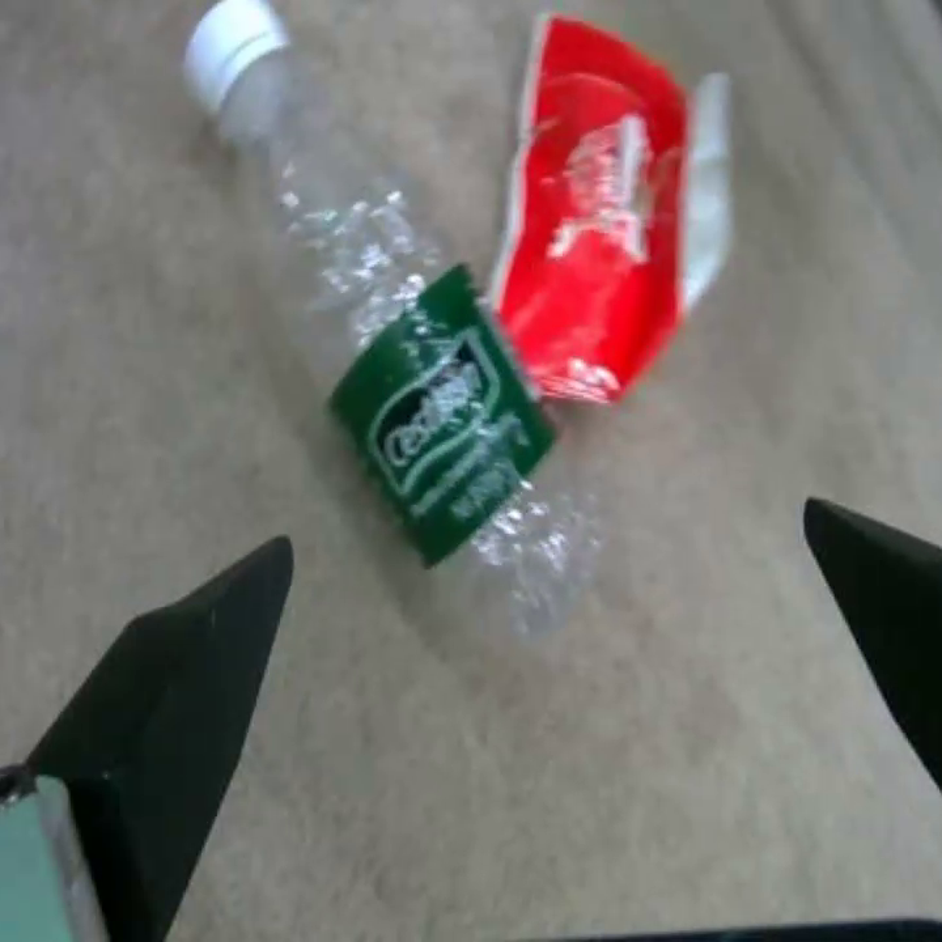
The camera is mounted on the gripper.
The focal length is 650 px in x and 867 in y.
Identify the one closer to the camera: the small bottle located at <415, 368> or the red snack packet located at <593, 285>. the small bottle
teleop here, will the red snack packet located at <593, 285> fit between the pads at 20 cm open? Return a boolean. true
